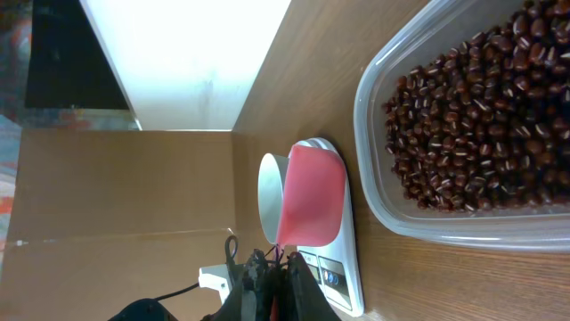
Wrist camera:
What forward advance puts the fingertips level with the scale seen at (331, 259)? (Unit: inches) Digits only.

8.0

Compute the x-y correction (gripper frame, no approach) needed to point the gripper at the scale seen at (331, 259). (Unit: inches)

right 2.3; down 7.4

